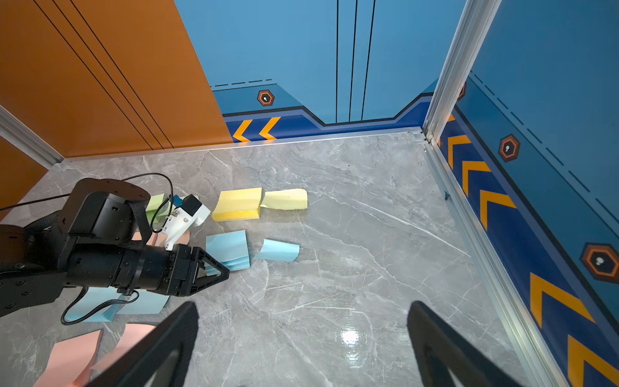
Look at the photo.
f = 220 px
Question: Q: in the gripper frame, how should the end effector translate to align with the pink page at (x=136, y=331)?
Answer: Left by 29.0 cm; down by 28.5 cm

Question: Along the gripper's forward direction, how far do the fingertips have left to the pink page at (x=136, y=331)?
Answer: 16.8 cm

